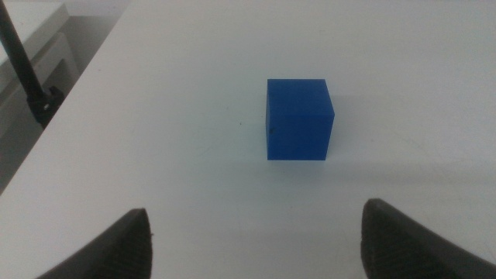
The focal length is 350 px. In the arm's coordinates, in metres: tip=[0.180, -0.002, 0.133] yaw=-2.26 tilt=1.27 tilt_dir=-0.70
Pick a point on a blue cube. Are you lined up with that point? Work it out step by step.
Blue cube: at (299, 118)
Spot straight below the gripper: below the image
Offset right in the image ≈ 0.034 m
Offset up in the image ≈ 0.135 m
Image right, in the arm's axes = (cos(yaw), sin(yaw)) = (cos(-2.26), sin(-2.26)) = (-0.636, -0.772)
Image up, in the arm's axes = (-sin(yaw), cos(yaw)) = (0.772, -0.636)
Move = offset right × image right + offset up × image up = 0.034 × (-0.636, -0.772) + 0.135 × (0.772, -0.636) = (0.083, -0.112) m
New position = tip + move = (0.180, -0.002) + (0.083, -0.112) = (0.263, -0.114) m
Length of the move = √(0.083² + (-0.112)²) = 0.139 m
Lined up (within 0.02 m)? 0.139 ≥ 0.02, so no
